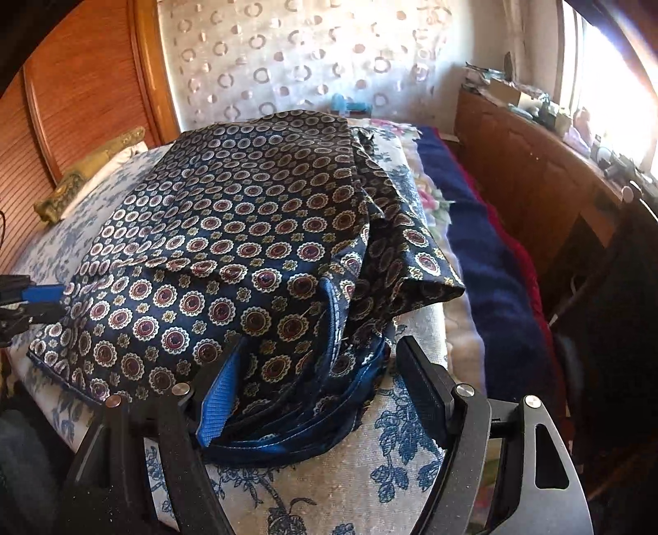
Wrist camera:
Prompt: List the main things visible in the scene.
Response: A bed with a floral sheet, a dark patterned cloth, a cushion, a patterned curtain, a wooden cabinet with items on top, a bright window and black gripper jaws are in view.

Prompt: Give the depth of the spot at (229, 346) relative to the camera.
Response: ~99 millimeters

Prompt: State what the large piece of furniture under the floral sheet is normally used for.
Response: Sleeping or resting

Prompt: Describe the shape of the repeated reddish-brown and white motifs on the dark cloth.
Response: The motifs are round, like small medallions.

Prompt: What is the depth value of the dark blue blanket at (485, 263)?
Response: ~493 millimeters

